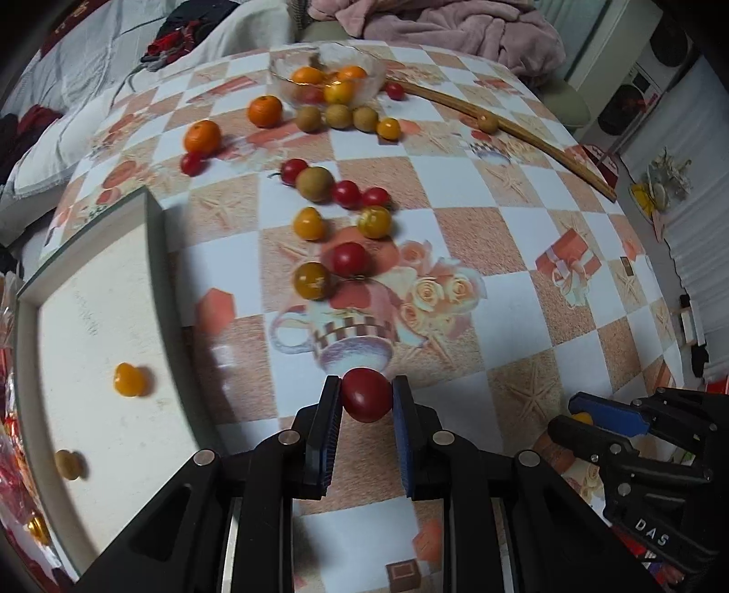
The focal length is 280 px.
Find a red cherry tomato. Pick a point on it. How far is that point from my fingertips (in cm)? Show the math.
Where the fingertips would meet: pixel (366, 384), depth: about 13.1 cm
Red cherry tomato: pixel (365, 390), depth: about 11.0 cm
Ahead = object depth - fingertip depth = 11.0 - 13.1 = -2.1 cm
Right of the fingertips: about 0.0 cm
Down from the fingertips: about -0.3 cm
Straight-line distance = sqrt(ahead^2 + right^2 + down^2) = sqrt((-2.1)^2 + 0.0^2 + (-0.3)^2) = 2.1 cm
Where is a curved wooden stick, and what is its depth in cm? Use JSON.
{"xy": [461, 106], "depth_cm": 26.0}
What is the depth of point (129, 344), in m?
0.143
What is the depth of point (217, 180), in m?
0.198
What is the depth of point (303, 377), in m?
0.157
